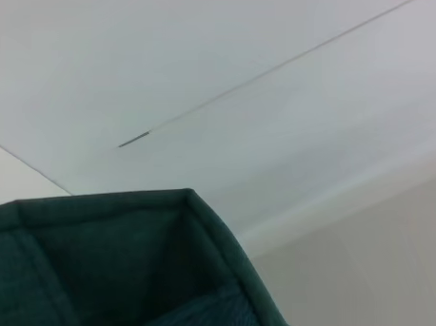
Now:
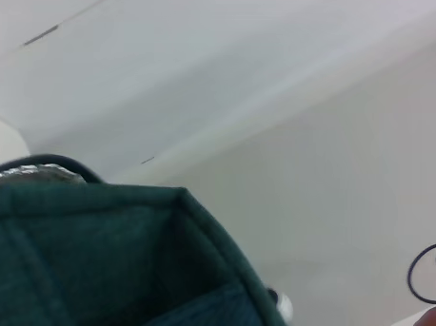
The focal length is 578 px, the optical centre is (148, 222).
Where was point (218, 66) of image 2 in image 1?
[292, 163]
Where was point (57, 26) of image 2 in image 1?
[149, 131]
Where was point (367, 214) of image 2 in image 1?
out of view
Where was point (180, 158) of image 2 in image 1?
[251, 245]
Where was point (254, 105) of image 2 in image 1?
[326, 198]
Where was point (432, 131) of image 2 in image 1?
out of view
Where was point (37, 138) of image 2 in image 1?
hidden
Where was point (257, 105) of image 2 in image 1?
[329, 199]
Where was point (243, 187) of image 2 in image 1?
[313, 277]
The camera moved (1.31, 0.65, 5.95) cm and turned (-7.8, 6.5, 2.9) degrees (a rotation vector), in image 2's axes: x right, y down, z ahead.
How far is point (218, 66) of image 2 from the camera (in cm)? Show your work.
Same point in image 1: (292, 163)
Lens distortion: small
With the camera's turn undone = (292, 163) rotated by (7.8, -6.5, -2.9) degrees = (221, 78)
Disparity in y = 78 - 66 = 12 px
Pixels from centre = 78 - 222 = -144 px
Depth = (focal length × move down - pixels from centre × move ahead) / disparity = (578 × 0.65 - (-144) × 5.95) / 12 = (375.7 - (-856.8)) / 12 = 1232.5 / 12 = 102.7 cm
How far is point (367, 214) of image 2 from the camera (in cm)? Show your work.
Same point in image 1: out of view, so can't triangulate
Depth by eye ≈ 173.8 cm
